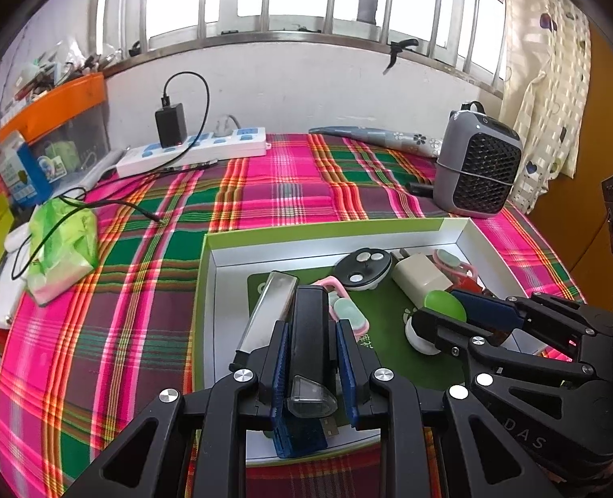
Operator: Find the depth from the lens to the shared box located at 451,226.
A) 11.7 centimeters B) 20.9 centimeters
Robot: B)
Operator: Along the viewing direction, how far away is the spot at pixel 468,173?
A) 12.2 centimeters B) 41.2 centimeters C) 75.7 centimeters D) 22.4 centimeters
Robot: D)
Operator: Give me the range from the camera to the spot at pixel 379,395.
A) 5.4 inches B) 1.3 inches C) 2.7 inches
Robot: C)
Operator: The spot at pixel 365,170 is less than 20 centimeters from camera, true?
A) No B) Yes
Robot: A)
